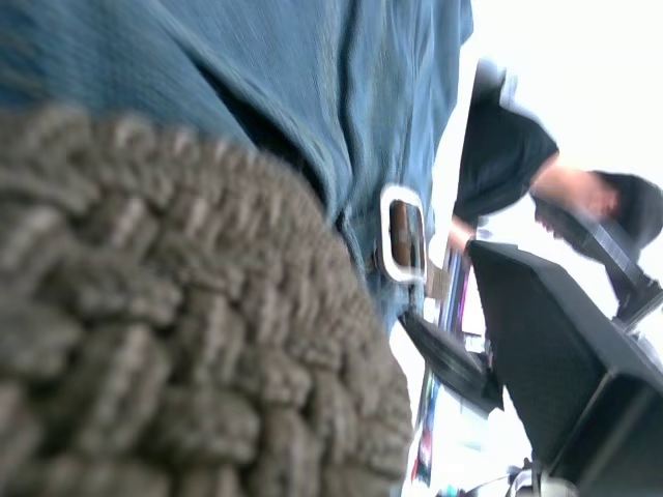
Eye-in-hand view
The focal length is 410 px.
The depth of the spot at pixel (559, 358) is 0.085 m.
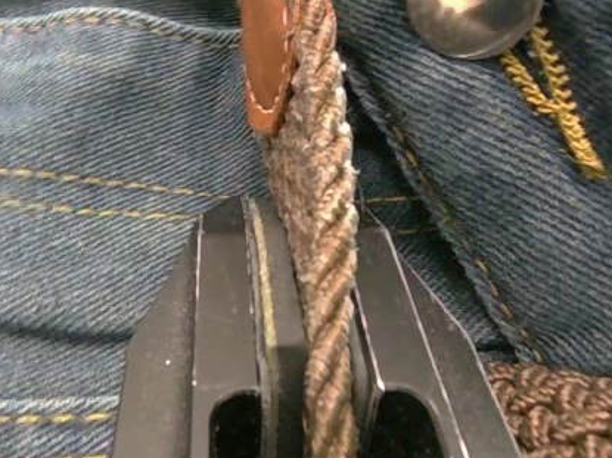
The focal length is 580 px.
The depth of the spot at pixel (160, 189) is 0.101 m.
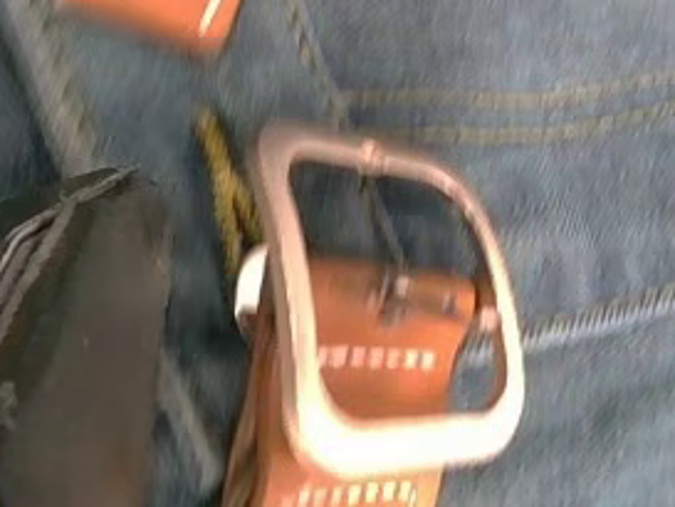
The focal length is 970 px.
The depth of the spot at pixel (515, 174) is 0.150 m.
